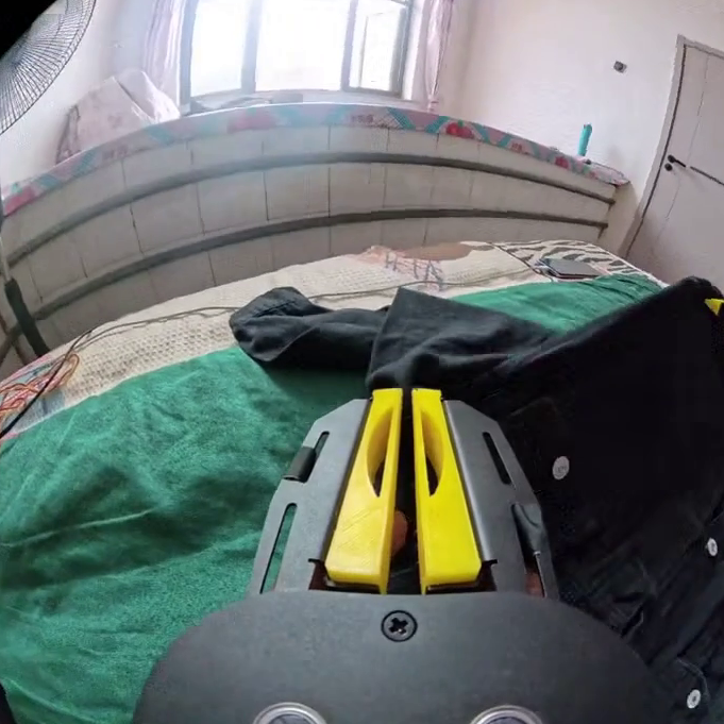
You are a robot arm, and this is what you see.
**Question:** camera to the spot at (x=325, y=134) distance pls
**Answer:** The range from the camera to the spot at (x=325, y=134) is 78.8 cm.

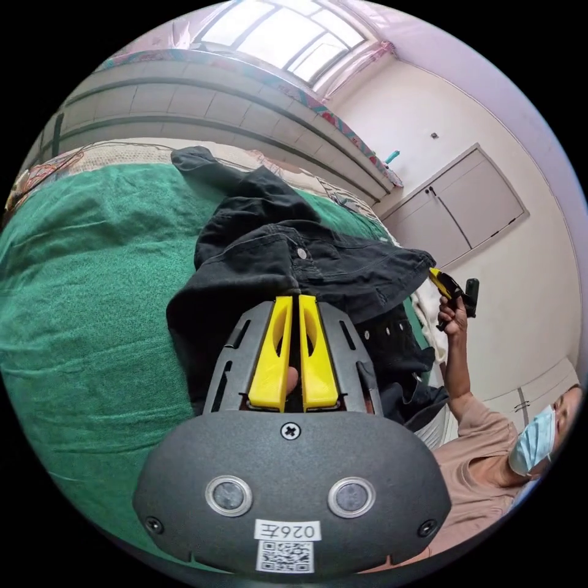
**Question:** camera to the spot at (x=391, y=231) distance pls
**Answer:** The range from the camera to the spot at (x=391, y=231) is 200.9 cm.

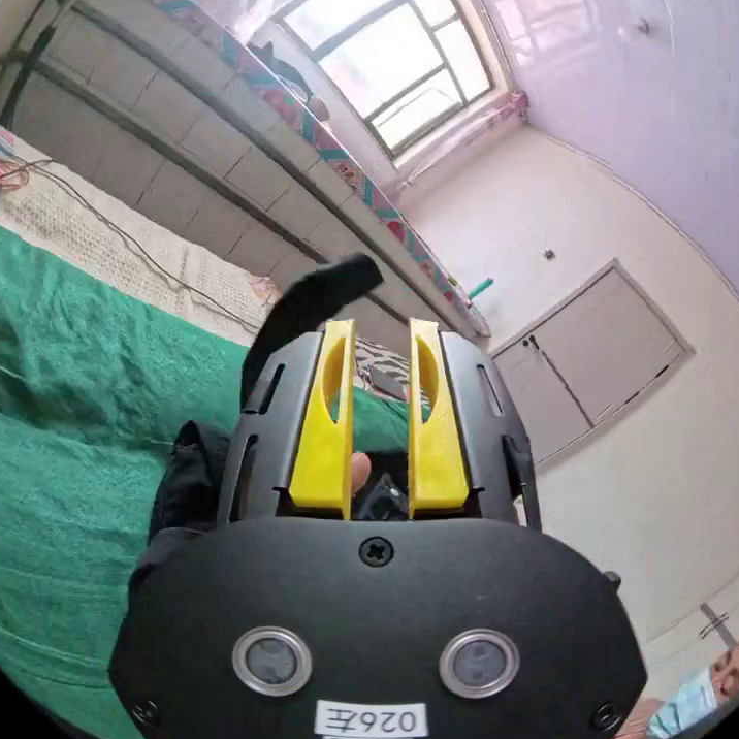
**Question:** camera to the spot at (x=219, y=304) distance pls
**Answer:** The range from the camera to the spot at (x=219, y=304) is 44.1 cm.

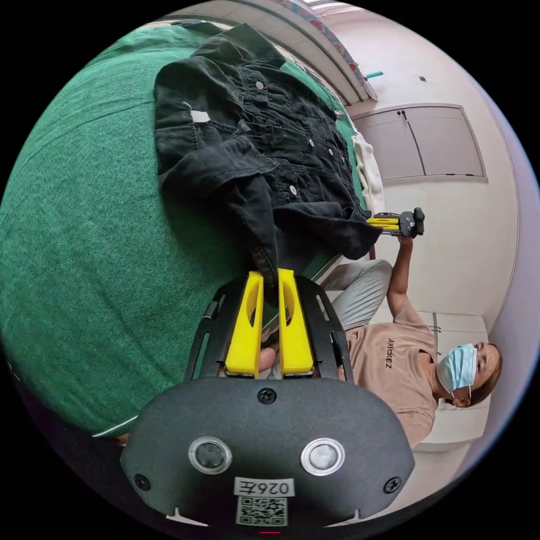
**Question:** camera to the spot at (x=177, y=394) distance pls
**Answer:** The range from the camera to the spot at (x=177, y=394) is 4.3 cm.

